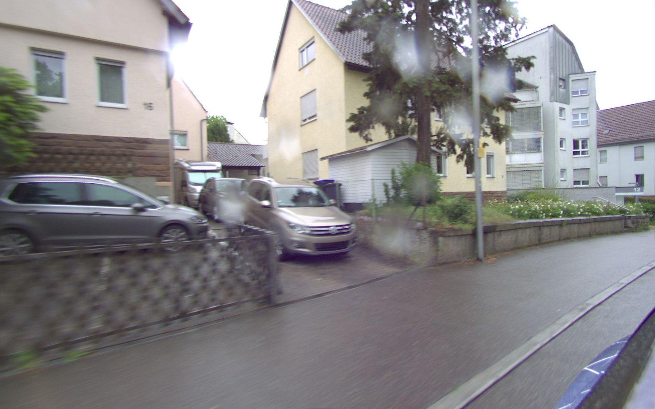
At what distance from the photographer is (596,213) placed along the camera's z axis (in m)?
14.5

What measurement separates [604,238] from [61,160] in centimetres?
1792

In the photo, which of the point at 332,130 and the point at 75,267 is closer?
the point at 75,267

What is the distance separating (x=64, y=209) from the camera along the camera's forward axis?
6.43 m

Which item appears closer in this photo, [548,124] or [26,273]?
[26,273]

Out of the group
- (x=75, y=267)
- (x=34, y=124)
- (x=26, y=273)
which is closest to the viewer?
(x=26, y=273)

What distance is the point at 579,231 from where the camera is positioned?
502 inches

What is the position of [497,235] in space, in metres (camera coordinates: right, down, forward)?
(4.52, 0.86, 8.74)

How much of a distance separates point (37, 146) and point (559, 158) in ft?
117

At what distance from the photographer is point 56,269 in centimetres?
590

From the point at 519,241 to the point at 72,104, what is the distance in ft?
43.9

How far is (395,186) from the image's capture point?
10567mm

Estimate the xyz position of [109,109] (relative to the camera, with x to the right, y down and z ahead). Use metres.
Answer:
(-6.51, -2.68, 10.32)

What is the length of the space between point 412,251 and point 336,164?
204 inches

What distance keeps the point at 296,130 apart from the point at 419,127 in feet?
30.7

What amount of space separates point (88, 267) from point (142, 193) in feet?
8.90

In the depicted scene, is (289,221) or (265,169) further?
(265,169)

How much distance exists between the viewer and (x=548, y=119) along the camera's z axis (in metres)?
30.6

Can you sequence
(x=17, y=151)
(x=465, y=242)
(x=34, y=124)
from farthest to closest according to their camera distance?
(x=34, y=124), (x=17, y=151), (x=465, y=242)

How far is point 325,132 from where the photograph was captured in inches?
627

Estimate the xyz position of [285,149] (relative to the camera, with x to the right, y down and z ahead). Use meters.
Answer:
(-2.22, -2.87, 19.88)

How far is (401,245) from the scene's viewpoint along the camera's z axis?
7587mm

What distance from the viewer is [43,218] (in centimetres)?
625
